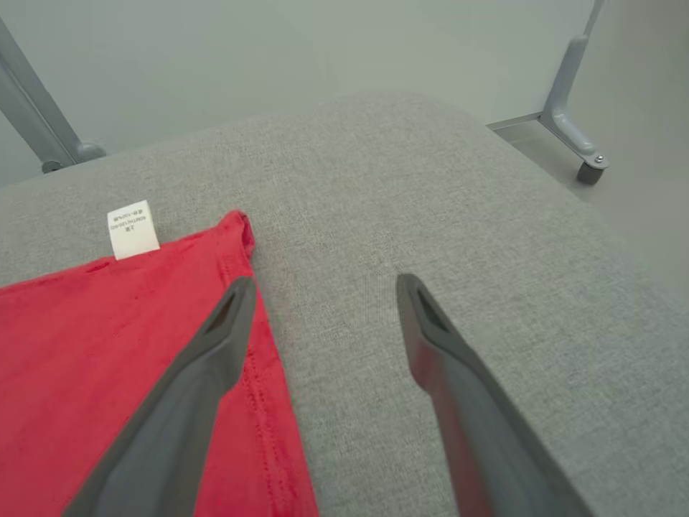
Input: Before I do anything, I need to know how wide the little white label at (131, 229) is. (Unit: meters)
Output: 0.027
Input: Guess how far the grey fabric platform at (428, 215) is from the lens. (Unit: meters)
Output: 0.234
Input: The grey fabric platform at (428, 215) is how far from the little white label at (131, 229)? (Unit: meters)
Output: 0.189
